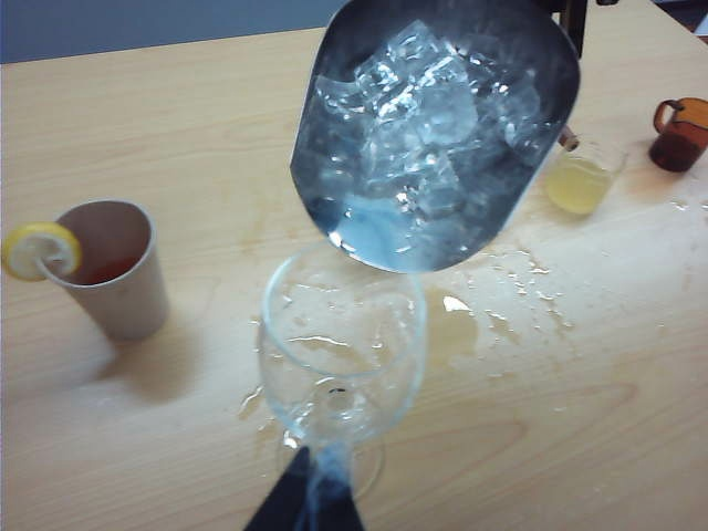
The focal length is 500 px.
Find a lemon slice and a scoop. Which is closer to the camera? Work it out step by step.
Lemon slice: at (48, 242), depth ≈ 32.8 cm
Scoop: at (379, 232), depth ≈ 20.3 cm
Comparison: 20.3 < 32.8
Closer to the camera: scoop
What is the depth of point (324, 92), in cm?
22.2
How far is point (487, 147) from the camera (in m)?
0.22
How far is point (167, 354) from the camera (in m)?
0.39
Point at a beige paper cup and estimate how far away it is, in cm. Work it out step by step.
Location: (116, 284)
Edges: (65, 213), (166, 313)
Apparent size = sqrt((166 - 65)^2 + (313 - 213)^2) = 142 px
Physical size ≈ 10.1 cm
Depth = focal length * physical size / apparent size = 500 * 10.1 / 142 = 35.6 cm
